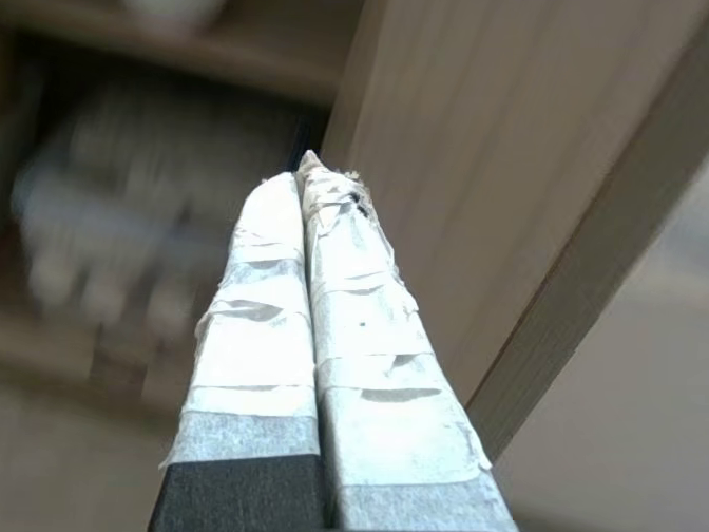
Q1. delta depth the point at x=97, y=263 vs the point at x=15, y=6? Reply in plain English.
A1. 135 millimetres more distance.

Q2. delta depth the point at x=60, y=397 vs the point at x=79, y=531? Reply in plain English.
A2. 123 millimetres more distance.

Q3. delta depth the point at x=145, y=215 vs the point at x=459, y=44? Reply in plain English.
A3. 377 millimetres more distance.

Q4. How far away does the point at x=126, y=3 sit from the point where this was shot? Reply in plain English.
A4. The depth is 683 millimetres.

Q5. Estimate, in the real 3D scene, the distance from the point at x=145, y=215 to the point at x=60, y=397. Reply in plain English.
A5. Best guess: 303 millimetres.

